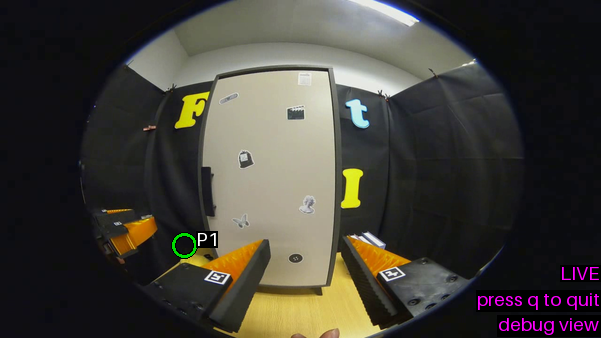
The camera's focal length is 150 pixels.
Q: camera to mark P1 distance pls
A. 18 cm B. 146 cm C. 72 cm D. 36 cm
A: C
